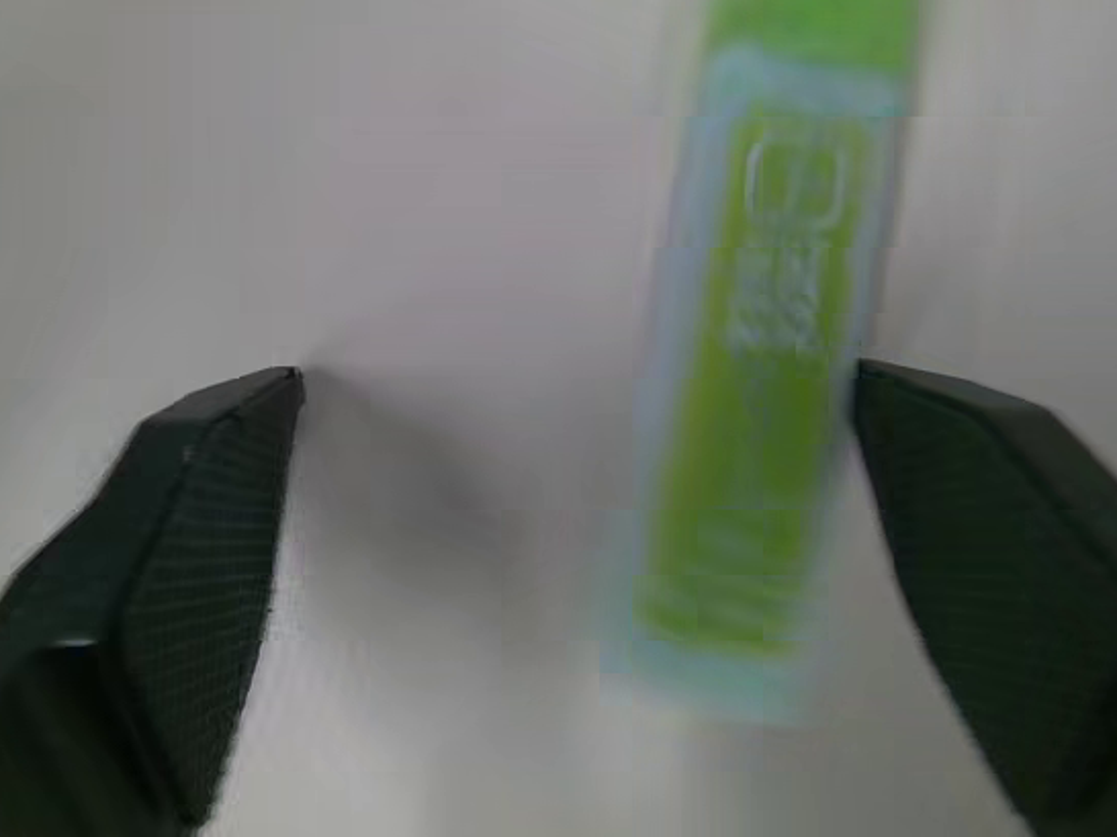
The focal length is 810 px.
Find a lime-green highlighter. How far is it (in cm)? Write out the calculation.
Pixel: (768, 265)
Opposite edges: (659, 256), (872, 294)
Size in pixels = √((872 - 659)² + (294 - 256)²) = 216 px
Physical size ≈ 2.5 cm
Distance = focal length · physical size / size in pixels = 810 · 2.5 / 216 = 9.4 cm
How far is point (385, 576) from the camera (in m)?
0.10
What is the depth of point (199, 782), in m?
0.07
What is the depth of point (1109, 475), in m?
0.07
